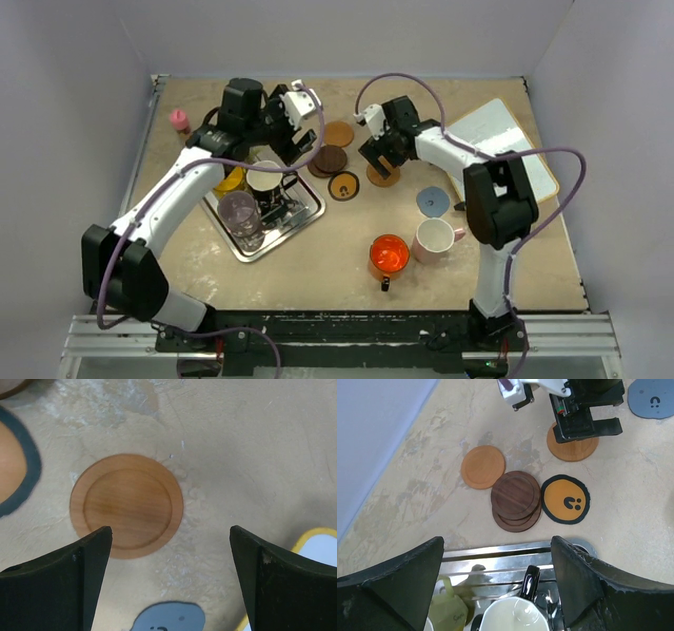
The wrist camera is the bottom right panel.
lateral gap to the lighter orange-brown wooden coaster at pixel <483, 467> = left by 3.9 centimeters
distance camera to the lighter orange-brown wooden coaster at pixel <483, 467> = 39.8 centimeters
